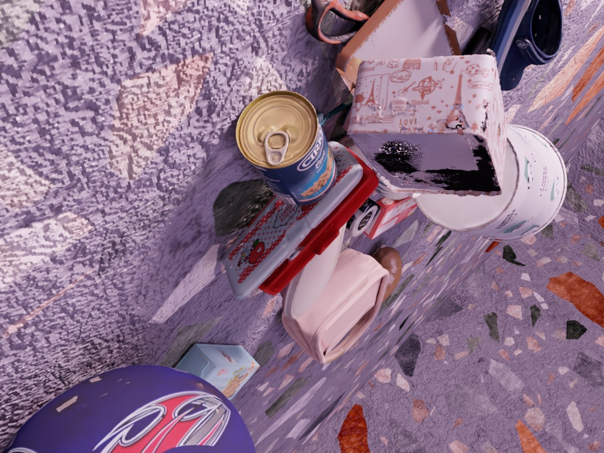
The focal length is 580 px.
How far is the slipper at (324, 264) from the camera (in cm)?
77.2
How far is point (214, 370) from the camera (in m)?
0.836
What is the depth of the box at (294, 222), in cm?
65.4
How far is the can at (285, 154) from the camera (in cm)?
55.8
